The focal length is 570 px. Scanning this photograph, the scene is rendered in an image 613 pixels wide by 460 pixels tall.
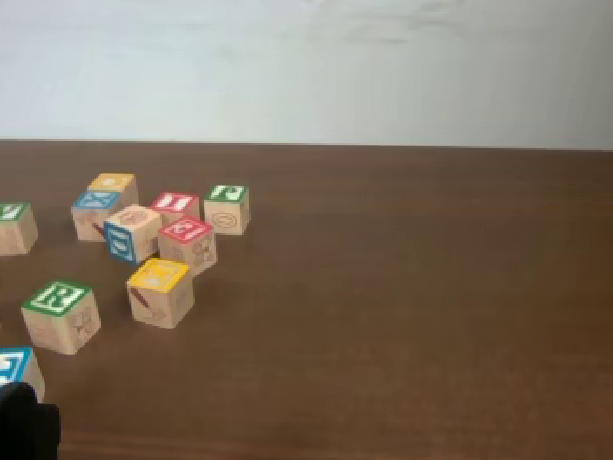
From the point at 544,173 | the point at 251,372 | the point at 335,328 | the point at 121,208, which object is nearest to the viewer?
the point at 251,372

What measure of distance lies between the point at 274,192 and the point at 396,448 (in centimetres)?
29.0

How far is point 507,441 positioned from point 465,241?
0.636 ft

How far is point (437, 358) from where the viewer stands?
34.6 centimetres

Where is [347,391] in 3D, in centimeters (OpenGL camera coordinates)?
(2.3, -9.1, -32.3)

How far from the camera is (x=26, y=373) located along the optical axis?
29.7cm

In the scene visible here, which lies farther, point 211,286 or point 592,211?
point 592,211

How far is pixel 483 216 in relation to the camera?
49.3 centimetres

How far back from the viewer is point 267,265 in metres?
0.427

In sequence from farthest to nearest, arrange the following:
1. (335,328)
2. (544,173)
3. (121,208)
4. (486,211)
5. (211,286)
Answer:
(544,173), (486,211), (121,208), (211,286), (335,328)

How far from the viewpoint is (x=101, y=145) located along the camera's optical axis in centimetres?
62.1

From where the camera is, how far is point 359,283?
410 millimetres

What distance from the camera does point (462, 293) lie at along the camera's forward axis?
40.1 cm

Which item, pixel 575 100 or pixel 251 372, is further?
pixel 575 100

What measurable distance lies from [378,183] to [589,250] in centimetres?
19.5

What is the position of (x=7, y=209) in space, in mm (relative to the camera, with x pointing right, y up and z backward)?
(-229, 16, -436)

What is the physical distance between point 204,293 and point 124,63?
314 mm

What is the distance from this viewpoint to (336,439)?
0.296m

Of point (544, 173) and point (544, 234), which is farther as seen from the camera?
point (544, 173)

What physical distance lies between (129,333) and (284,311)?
10.0 centimetres

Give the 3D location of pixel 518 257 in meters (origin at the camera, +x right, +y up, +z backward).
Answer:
(0.167, -0.021, -0.442)

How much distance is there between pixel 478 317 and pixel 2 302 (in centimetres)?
32.1

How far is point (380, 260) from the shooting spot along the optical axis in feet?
1.426
